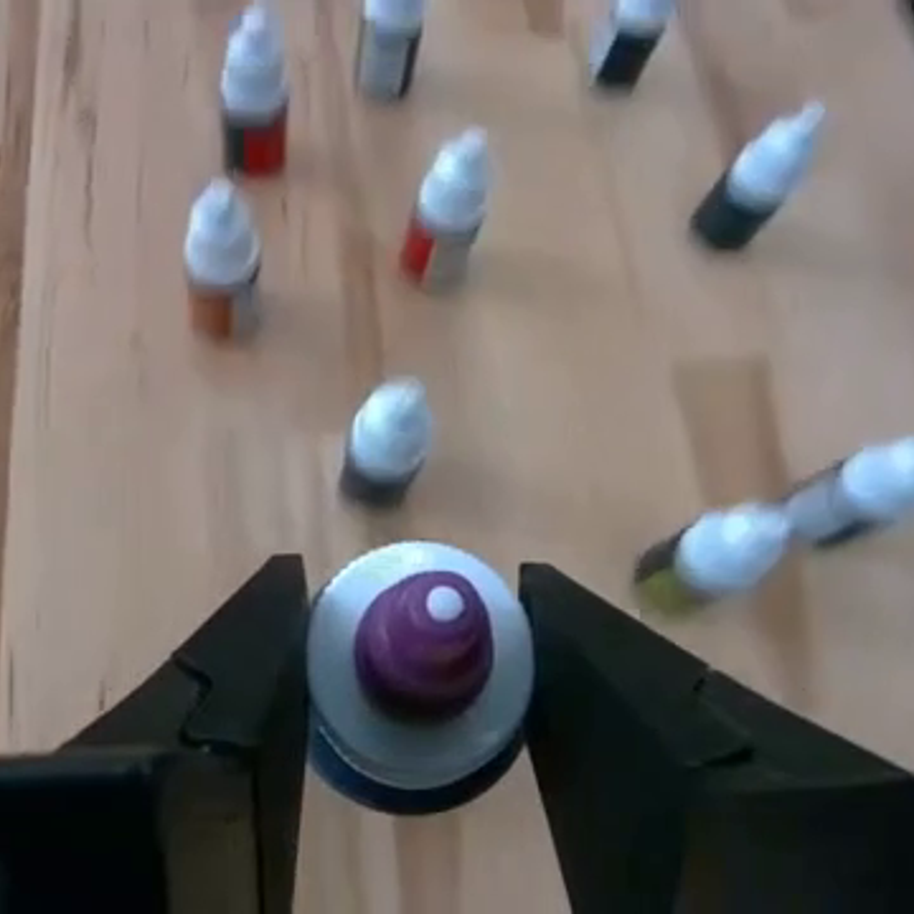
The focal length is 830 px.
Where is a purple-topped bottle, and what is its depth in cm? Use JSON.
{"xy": [420, 674], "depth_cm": 8.1}
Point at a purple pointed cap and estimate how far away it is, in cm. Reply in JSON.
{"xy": [425, 623], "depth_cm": 8.0}
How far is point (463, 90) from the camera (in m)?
0.268
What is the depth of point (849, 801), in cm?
4.6
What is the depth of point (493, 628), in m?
0.089
